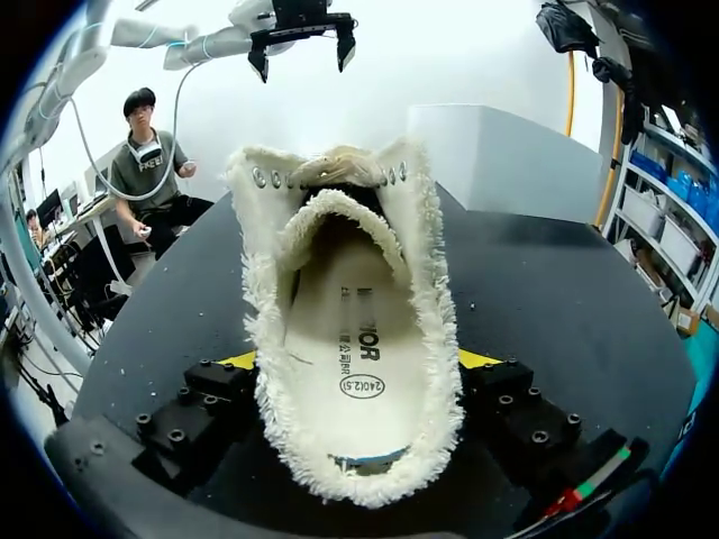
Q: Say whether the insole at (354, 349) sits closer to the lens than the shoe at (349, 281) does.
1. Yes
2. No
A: 1. Yes
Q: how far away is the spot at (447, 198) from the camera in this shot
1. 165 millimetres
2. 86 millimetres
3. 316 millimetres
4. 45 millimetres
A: 3. 316 millimetres
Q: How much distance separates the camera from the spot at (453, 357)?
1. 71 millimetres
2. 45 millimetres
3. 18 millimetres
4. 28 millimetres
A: 1. 71 millimetres
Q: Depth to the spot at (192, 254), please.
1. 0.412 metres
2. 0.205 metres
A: 2. 0.205 metres
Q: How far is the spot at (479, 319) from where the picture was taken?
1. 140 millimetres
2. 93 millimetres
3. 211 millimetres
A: 1. 140 millimetres
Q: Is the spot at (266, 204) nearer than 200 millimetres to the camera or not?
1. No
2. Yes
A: 2. Yes
